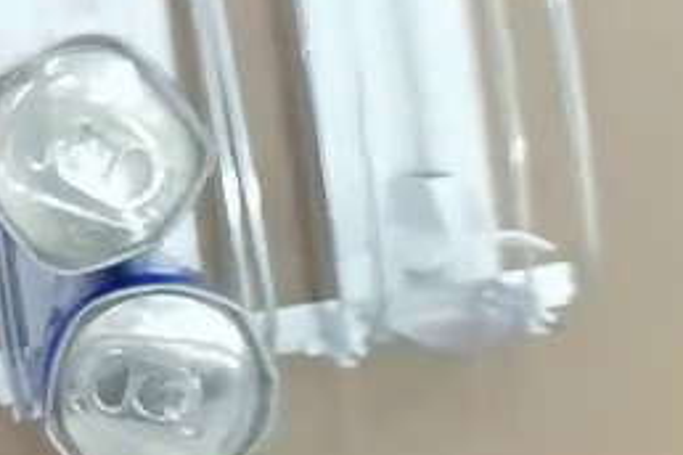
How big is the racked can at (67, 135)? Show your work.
Physical span ≈ 5.0 cm
Edge pixels: (4, 72), (165, 232)
Span in the image = √((165 − 4)² + (232 − 72)²) = 227 px
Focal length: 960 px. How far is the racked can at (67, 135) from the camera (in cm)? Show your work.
Depth = focal length × physical span / span in the image = 960 × 5.0 / 227 = 21.1 cm
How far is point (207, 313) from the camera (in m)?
0.213
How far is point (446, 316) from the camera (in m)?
0.355
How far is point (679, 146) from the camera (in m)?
0.380
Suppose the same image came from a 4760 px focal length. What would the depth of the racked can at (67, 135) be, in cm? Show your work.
Depth = focal length × physical span / span in the image = 4760 × 5.0 / 227 = 104.8 cm
